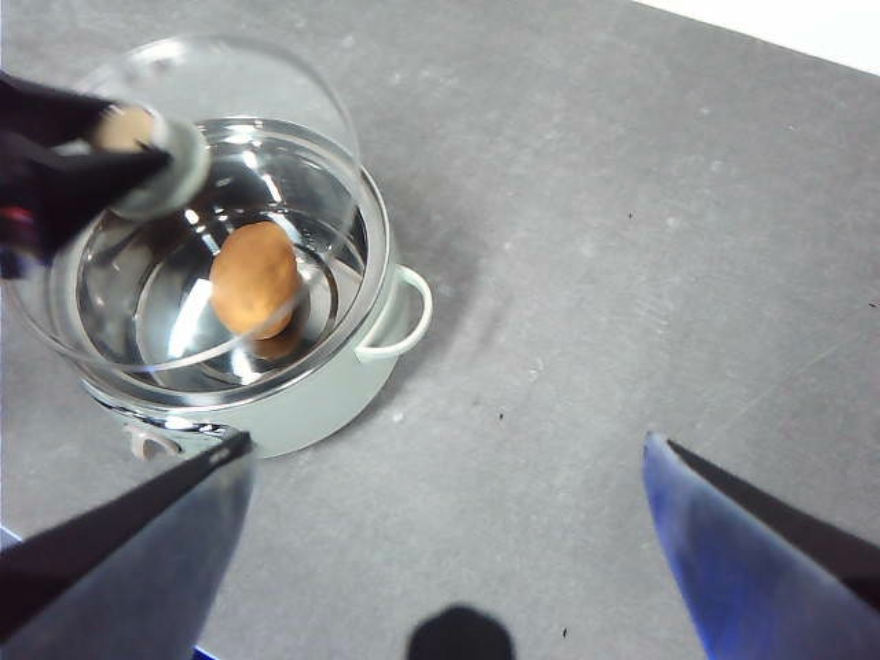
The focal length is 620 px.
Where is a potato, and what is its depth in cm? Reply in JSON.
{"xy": [255, 279], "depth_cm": 44.9}
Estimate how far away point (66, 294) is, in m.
0.429
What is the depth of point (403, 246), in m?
0.591
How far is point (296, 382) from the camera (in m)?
0.393
